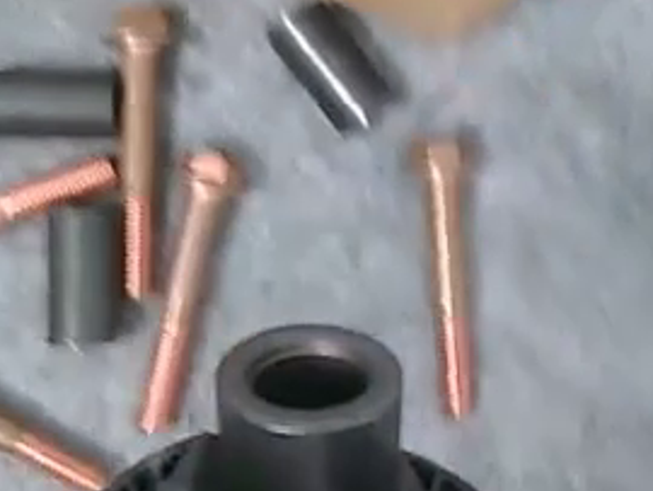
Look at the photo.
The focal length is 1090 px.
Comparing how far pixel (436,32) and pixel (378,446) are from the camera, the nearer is pixel (378,446).
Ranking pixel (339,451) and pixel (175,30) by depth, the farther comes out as pixel (175,30).
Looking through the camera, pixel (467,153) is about 0.296 m away.
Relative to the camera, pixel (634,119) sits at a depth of 0.300 m.
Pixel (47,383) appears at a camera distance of 0.286 m.
